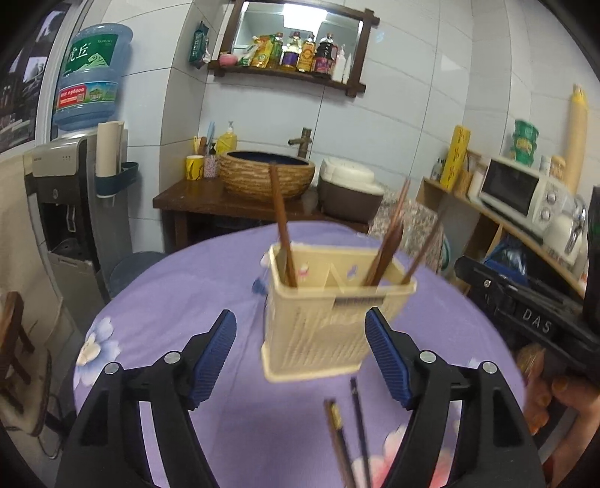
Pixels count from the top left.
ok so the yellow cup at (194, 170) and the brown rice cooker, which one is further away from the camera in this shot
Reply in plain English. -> The farther one is the yellow cup.
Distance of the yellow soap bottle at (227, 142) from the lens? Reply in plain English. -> The yellow soap bottle at (227, 142) sits about 957 mm away.
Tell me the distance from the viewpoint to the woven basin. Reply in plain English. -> It's 719 mm away.
